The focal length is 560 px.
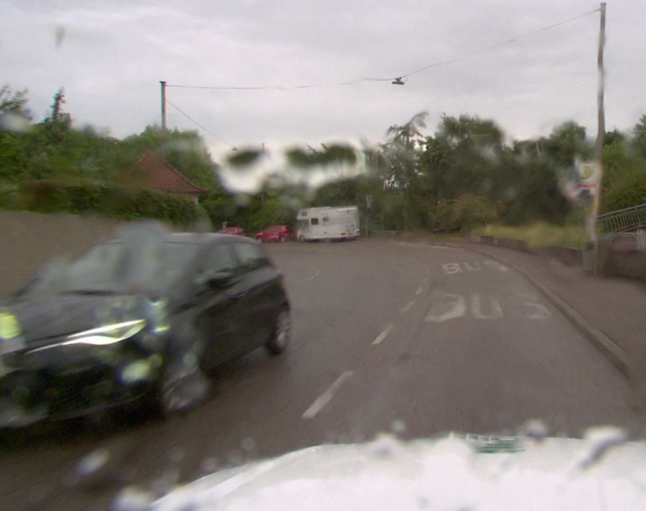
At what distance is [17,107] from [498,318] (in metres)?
11.5

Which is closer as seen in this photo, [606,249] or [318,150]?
[606,249]

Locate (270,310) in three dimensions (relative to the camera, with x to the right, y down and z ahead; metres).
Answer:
(-0.57, 0.66, 7.31)

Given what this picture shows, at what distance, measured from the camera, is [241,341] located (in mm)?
6391

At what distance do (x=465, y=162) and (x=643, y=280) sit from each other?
104 ft

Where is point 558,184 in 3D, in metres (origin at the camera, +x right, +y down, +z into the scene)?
(19.58, -5.82, 43.68)

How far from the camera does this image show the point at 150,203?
1735 cm

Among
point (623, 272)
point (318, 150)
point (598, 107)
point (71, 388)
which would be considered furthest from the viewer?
point (318, 150)

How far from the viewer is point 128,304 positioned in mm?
5363

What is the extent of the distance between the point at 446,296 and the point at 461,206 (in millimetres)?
27370

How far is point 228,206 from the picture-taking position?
200 ft

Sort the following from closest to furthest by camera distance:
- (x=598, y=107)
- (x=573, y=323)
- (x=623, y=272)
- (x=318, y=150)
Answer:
(x=573, y=323) → (x=623, y=272) → (x=598, y=107) → (x=318, y=150)

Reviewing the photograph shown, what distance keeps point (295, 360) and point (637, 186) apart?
53.5ft

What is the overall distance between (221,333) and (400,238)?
40674 mm

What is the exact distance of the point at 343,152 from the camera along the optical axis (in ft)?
180

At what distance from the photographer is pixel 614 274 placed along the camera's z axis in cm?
1485

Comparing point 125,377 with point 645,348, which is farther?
point 645,348

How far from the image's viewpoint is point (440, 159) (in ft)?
148

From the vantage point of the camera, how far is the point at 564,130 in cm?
4620

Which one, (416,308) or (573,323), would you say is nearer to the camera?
(573,323)

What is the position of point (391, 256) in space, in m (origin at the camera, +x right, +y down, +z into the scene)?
(3.79, 0.06, 30.61)

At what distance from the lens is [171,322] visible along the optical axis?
5329 millimetres

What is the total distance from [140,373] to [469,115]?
45.1 m
